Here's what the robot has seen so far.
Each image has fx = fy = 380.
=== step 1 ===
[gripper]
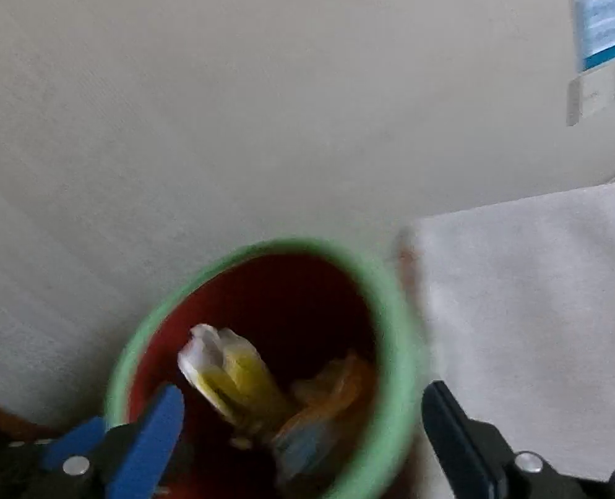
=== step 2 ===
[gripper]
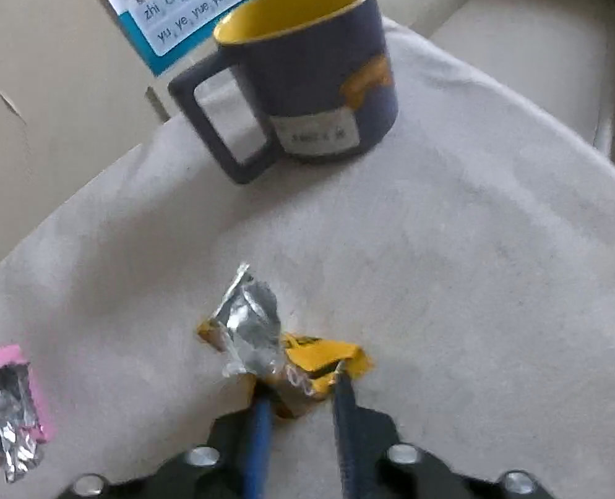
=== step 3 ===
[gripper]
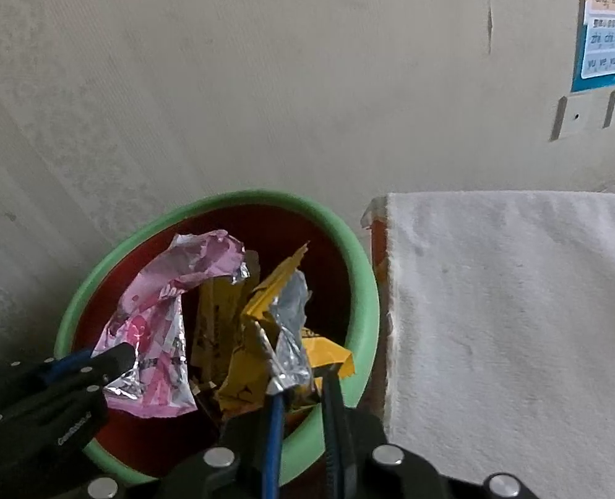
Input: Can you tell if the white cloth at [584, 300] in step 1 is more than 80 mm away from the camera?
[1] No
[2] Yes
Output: [2] Yes
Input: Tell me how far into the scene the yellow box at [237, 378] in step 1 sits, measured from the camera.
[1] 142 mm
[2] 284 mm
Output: [2] 284 mm
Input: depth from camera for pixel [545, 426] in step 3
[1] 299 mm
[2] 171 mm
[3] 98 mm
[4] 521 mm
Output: [2] 171 mm
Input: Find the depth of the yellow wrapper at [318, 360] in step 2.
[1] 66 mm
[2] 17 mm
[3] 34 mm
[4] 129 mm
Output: [4] 129 mm
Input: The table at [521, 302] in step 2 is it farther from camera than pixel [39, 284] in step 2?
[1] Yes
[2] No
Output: [2] No
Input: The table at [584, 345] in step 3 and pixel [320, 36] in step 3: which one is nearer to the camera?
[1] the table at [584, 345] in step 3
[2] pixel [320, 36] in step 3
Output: [1] the table at [584, 345] in step 3
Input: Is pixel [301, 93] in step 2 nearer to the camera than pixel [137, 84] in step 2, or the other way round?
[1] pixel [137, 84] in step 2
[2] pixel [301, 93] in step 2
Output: [2] pixel [301, 93] in step 2
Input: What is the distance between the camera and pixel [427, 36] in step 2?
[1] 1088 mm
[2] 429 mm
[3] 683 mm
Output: [1] 1088 mm
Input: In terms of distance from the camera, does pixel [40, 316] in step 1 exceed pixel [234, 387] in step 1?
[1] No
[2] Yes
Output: [2] Yes
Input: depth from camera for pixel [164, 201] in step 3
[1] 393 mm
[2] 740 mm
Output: [1] 393 mm
